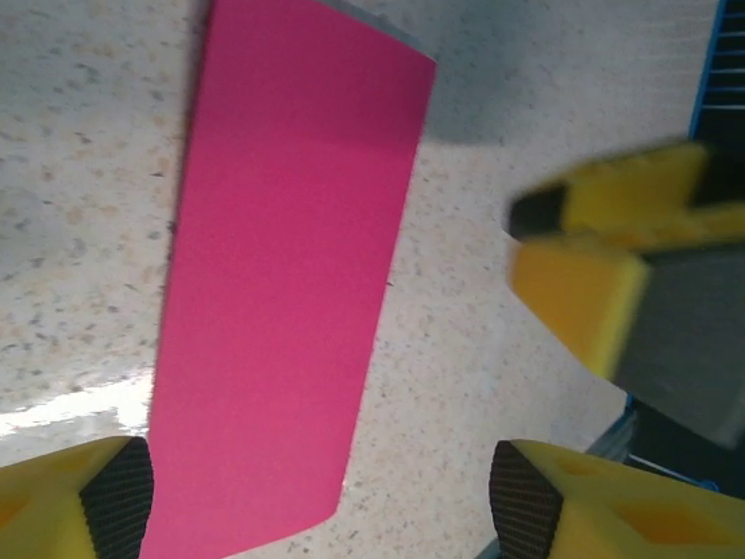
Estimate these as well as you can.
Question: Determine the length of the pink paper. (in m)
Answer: Maybe 0.20 metres.

